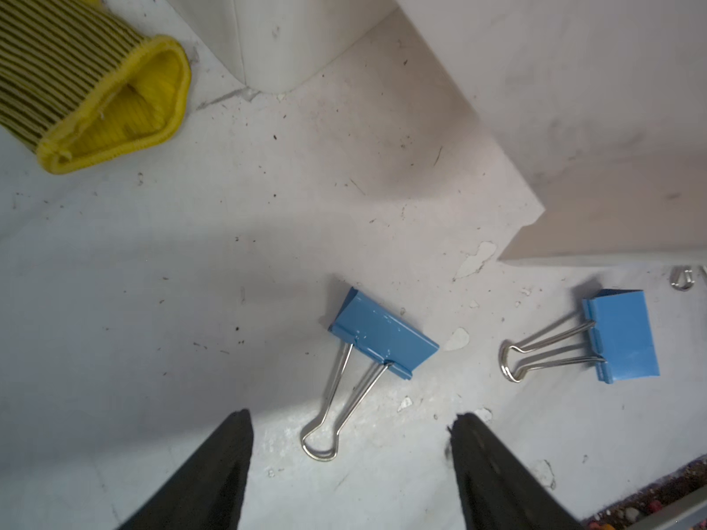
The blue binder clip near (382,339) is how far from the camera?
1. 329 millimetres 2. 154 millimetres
2

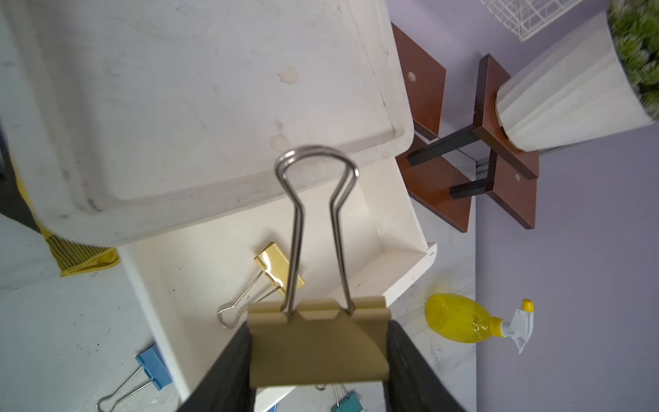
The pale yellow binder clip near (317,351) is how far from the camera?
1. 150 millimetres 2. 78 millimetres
2

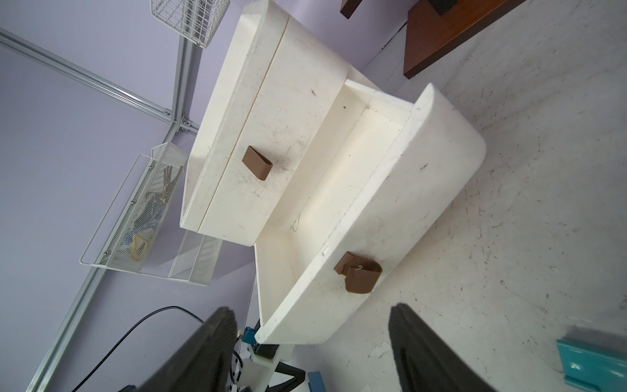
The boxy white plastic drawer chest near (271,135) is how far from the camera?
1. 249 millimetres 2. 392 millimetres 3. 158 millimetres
1

